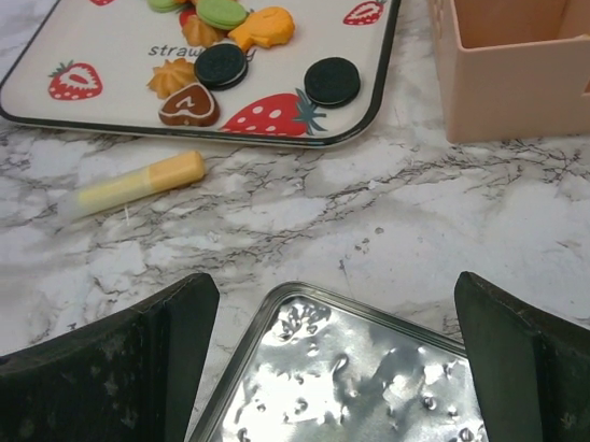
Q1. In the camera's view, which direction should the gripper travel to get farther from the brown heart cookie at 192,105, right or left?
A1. Right

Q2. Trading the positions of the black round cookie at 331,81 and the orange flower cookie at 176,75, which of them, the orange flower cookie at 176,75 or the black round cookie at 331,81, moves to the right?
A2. The orange flower cookie

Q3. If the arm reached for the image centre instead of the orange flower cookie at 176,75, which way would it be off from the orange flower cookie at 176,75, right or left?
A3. Right

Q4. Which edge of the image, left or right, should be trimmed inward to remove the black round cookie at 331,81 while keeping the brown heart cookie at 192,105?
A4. Right

